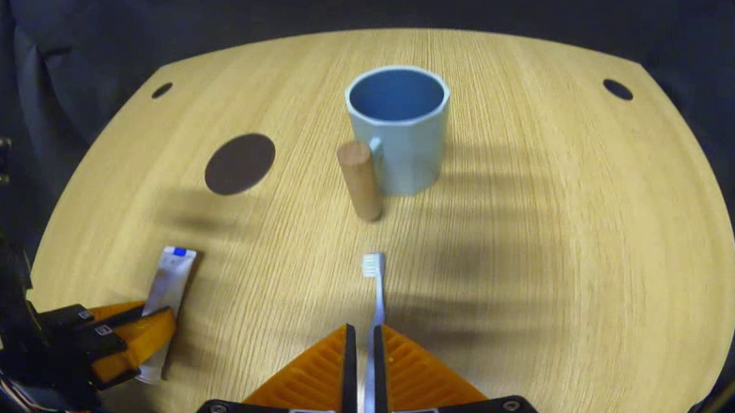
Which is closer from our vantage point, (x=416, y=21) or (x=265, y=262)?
(x=265, y=262)

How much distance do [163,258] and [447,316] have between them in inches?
10.75

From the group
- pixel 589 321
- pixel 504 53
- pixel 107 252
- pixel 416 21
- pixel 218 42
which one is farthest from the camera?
pixel 218 42

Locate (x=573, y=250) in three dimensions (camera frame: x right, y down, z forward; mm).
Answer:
(182, 44, 219)

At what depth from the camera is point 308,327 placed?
0.722ft

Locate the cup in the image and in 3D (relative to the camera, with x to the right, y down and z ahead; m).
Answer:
(399, 129), at (0.022, -0.059, 0.197)

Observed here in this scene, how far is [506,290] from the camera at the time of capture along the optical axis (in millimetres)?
213

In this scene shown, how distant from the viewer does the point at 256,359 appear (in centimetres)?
20.9

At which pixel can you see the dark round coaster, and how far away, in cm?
[239,163], 32.1 cm

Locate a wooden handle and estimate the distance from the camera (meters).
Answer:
(359, 180), 0.196 meters

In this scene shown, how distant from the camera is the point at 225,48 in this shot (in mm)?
515

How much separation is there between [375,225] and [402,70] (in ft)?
0.50

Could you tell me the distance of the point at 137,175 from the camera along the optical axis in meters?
0.35

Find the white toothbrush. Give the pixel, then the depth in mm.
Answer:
(375, 267), 236 mm

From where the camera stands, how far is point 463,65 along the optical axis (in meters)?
0.37

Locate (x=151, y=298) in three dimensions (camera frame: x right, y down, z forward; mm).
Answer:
(-208, 103, 222)

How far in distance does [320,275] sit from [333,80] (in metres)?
0.30

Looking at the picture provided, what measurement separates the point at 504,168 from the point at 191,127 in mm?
423

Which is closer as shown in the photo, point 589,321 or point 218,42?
point 589,321

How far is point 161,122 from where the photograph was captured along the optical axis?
16.03 inches

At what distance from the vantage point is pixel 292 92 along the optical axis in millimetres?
381
